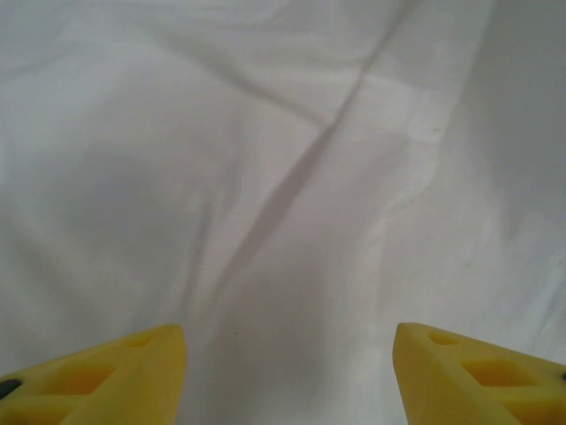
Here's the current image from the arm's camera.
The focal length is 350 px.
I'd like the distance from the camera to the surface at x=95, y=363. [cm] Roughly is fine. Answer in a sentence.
The surface at x=95, y=363 appears at a camera distance of 7 cm.
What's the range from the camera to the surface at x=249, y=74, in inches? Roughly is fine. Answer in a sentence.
The distance from the camera to the surface at x=249, y=74 is 9 in.
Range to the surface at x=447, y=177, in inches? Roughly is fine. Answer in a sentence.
The surface at x=447, y=177 is at a depth of 8 in.
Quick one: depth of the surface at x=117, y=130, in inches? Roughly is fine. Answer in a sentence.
The depth of the surface at x=117, y=130 is 9 in.
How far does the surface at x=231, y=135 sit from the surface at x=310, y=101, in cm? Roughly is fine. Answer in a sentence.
As the crow flies, the surface at x=310, y=101 to the surface at x=231, y=135 is 6 cm.
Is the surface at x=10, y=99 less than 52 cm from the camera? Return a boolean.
true
